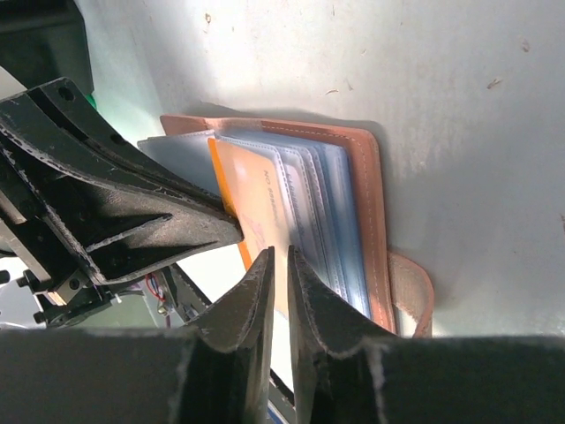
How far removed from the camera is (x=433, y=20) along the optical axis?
0.266ft

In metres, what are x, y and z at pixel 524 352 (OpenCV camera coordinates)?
(0.021, 0.012, 0.032)

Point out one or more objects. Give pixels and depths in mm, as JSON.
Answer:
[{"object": "card", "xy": [249, 190], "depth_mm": 160}, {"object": "leather cover", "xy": [372, 203], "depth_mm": 116}]

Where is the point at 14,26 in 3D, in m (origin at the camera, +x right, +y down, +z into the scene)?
(-0.199, -0.137, 0.281)

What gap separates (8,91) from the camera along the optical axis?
19.8 centimetres

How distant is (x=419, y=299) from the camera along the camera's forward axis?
0.389 ft

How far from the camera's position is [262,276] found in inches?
4.26

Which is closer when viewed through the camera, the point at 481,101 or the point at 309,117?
the point at 481,101

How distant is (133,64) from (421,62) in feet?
0.73

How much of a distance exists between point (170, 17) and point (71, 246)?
0.403 feet

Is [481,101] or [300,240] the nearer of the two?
[481,101]

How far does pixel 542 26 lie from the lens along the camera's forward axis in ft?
0.22

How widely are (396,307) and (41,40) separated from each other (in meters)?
0.34

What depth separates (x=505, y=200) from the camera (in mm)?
85

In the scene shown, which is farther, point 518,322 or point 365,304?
point 365,304

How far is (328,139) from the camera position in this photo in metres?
0.12

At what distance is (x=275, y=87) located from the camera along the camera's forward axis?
0.450 feet

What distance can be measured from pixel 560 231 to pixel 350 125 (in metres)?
0.06
